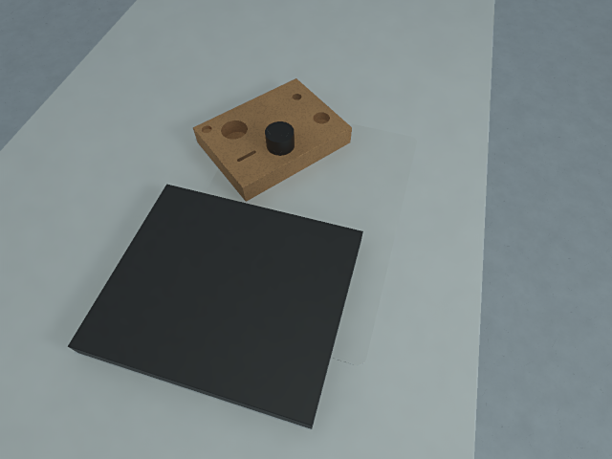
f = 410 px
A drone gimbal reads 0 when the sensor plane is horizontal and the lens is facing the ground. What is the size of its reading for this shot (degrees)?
33 degrees
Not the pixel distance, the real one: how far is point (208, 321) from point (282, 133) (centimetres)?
25cm
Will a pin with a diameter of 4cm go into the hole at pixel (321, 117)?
No
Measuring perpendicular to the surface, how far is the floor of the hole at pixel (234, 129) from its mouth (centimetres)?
2cm
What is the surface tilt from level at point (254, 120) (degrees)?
0 degrees
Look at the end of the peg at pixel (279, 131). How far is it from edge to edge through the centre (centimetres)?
4cm
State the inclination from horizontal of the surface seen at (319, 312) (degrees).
0 degrees
